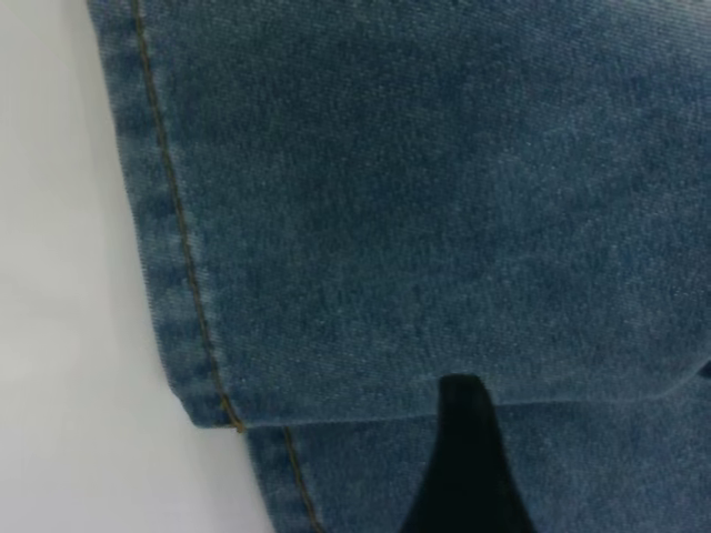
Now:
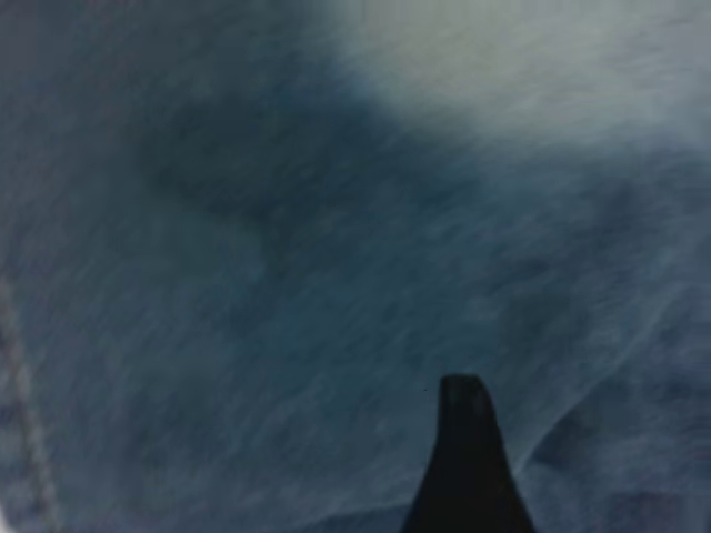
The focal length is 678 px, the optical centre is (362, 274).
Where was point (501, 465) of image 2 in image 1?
on the gripper
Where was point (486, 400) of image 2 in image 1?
on the gripper
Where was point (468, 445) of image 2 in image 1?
on the gripper
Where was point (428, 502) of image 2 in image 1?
on the gripper
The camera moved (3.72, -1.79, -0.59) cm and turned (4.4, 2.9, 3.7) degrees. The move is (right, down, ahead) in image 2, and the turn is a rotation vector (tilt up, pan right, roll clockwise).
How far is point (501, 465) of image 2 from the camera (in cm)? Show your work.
Match in image 1: it moves with the camera, so can't triangulate
Depth by eye ≈ 9.6 cm
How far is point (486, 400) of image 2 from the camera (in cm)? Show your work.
Match in image 1: it moves with the camera, so can't triangulate
Depth by eye ≈ 11.6 cm
